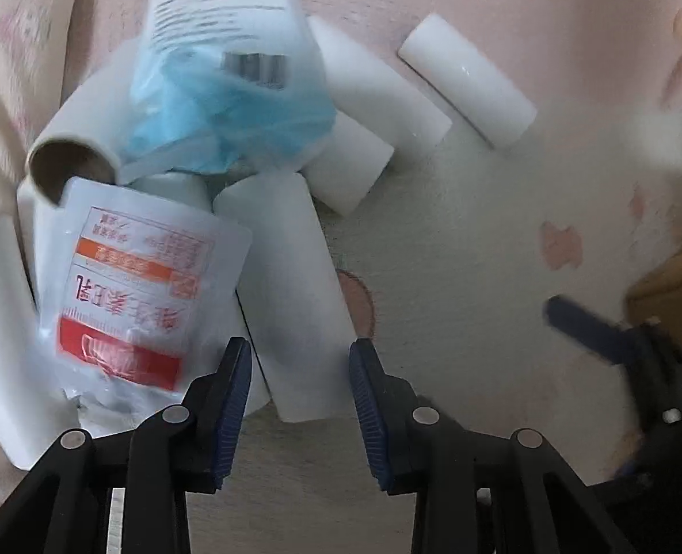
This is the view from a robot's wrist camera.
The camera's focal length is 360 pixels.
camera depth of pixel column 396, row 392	9.3 cm
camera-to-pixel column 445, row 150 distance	22.5 cm
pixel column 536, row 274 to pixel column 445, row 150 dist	10.8 cm
